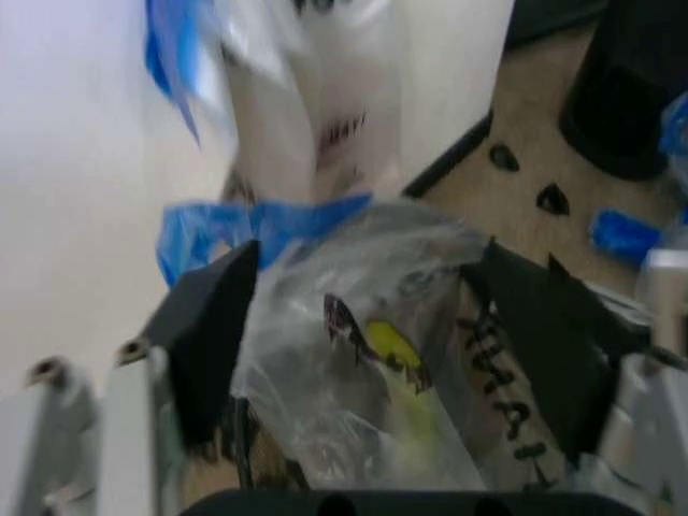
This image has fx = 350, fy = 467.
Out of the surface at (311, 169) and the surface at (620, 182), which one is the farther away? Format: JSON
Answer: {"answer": "surface at (620, 182)"}
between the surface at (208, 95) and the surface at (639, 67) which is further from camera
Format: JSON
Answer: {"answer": "surface at (639, 67)"}
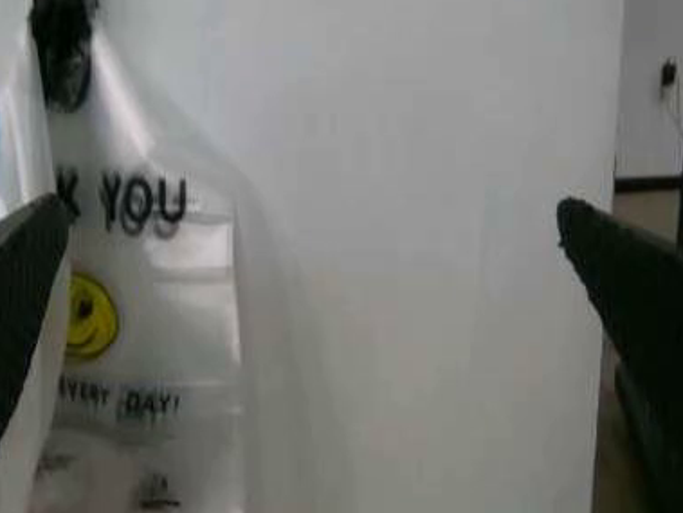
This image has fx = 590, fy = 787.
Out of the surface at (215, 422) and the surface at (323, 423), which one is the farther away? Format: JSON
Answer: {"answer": "surface at (323, 423)"}
